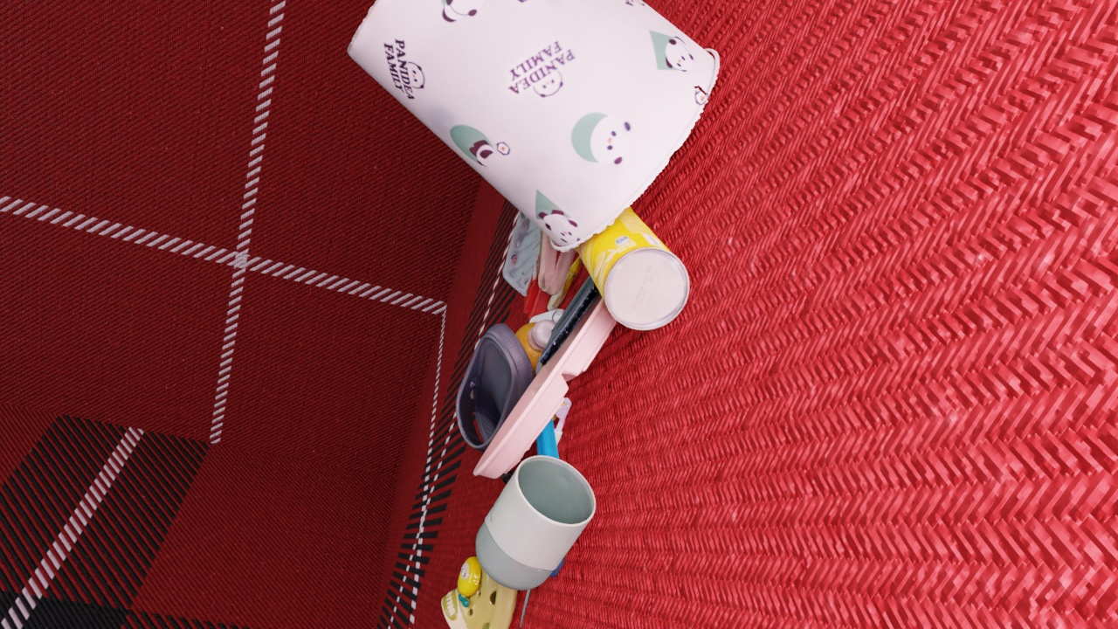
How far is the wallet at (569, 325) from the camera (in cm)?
81.3
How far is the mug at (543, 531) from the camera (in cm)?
76.3
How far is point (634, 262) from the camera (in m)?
0.688
